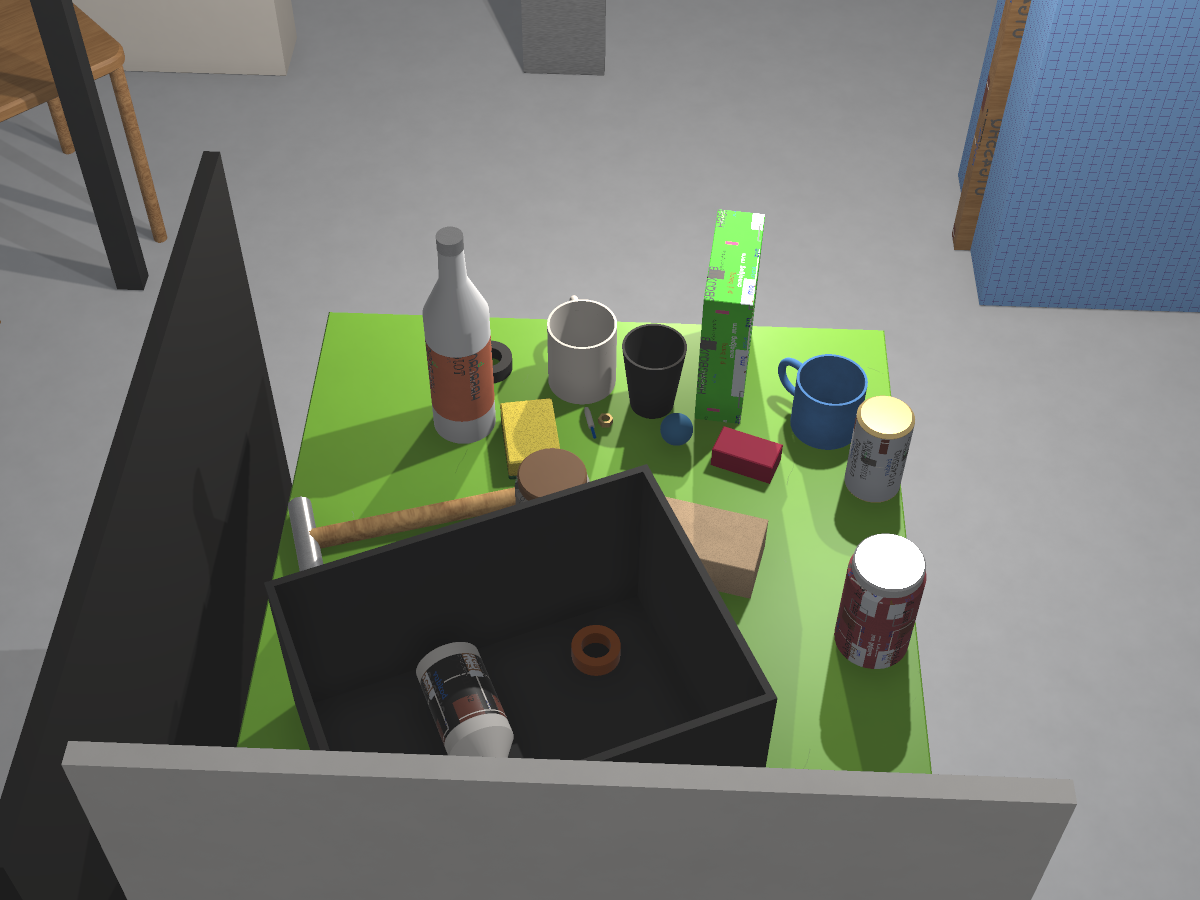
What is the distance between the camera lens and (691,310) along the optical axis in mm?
3214

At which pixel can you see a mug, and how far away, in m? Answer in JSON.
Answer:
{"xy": [826, 387], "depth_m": 1.982}

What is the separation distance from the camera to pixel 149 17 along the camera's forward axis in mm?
3595

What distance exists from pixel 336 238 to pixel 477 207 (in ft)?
1.002

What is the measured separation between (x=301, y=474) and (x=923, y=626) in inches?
48.84

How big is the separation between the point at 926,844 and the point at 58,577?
195.2 cm

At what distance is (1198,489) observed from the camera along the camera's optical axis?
2922mm

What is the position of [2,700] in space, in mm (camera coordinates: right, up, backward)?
(-971, -407, -2613)

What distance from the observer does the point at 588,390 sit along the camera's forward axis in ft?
6.478

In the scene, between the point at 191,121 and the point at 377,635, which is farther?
the point at 191,121

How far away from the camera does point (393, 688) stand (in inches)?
67.67

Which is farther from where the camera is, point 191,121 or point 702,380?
point 191,121

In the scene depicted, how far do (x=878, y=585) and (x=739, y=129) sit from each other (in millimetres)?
2134

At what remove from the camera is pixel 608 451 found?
1.943 m

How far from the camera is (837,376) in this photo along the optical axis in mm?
1964

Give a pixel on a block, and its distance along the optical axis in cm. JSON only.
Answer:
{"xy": [746, 455], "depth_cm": 189.9}

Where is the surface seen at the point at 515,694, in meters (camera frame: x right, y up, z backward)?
(-0.090, -0.261, -1.715)

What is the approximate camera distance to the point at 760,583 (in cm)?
181.6
